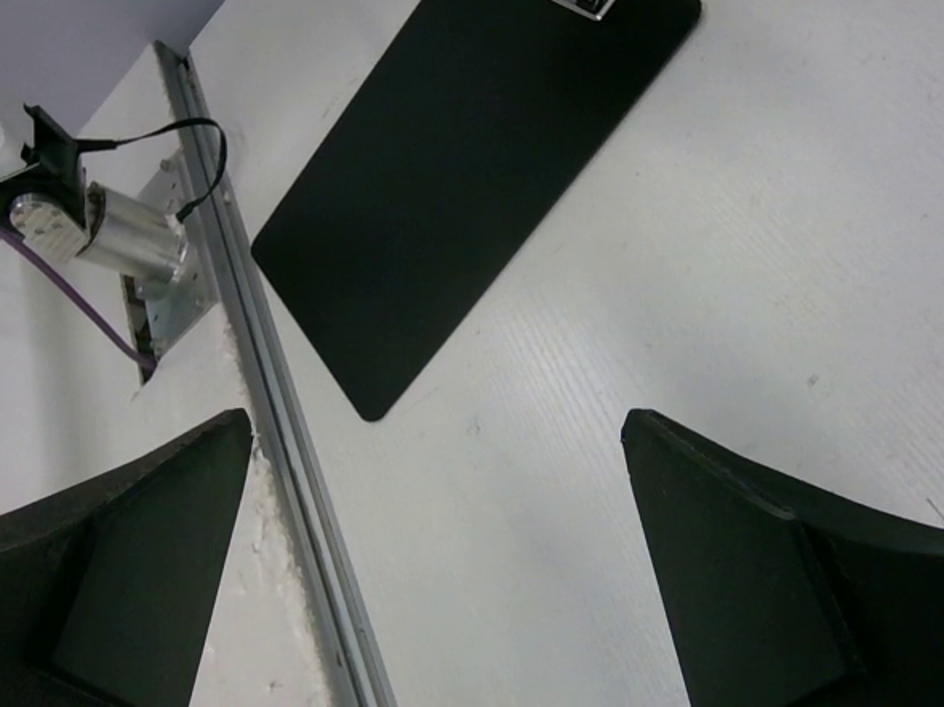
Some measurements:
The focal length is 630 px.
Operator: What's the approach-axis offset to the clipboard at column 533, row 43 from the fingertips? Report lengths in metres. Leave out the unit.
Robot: 0.316
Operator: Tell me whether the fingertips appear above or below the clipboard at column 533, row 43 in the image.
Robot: below
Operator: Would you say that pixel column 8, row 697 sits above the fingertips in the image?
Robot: no
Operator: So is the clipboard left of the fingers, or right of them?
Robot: right
